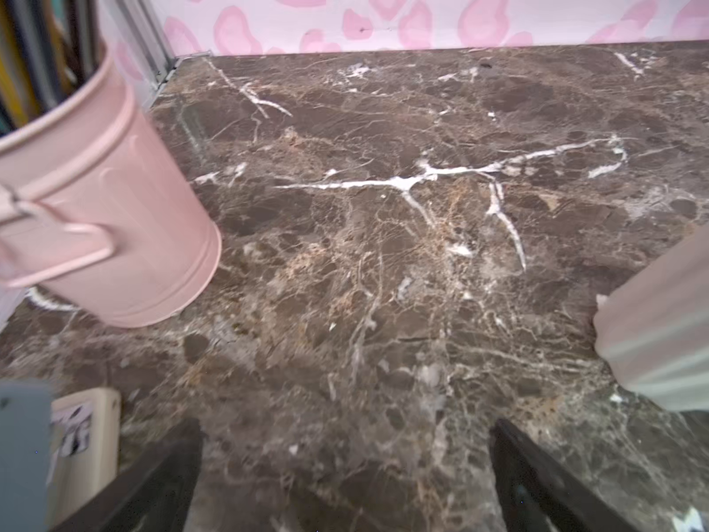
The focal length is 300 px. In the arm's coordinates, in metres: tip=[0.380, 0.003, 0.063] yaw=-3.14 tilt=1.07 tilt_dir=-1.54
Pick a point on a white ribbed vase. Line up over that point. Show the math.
White ribbed vase: pixel (688, 312)
Where the gripper would land: (350, 449)
Offset right in the picture ~ 0.126 m
Offset up in the picture ~ 0.036 m
Picture right, in the arm's axes = (cos(yaw), sin(yaw)) = (cos(-3.14), sin(-3.14)) = (-1.000, -0.002)
Picture up, in the arm's axes = (-sin(yaw), cos(yaw)) = (0.002, -1.000)
Move = offset right * picture right + offset up * picture up = 0.126 * (-1.000, -0.002) + 0.036 * (0.002, -1.000) = (-0.126, -0.036) m
Goal = tip + move = (0.380, 0.003) + (-0.126, -0.036) = (0.254, -0.033) m
Length of the move = sqrt((-0.126)**2 + (-0.036)**2) = 0.131 m
Lined up before the move (within 0.02 m)? 0.131 >= 0.02, so no
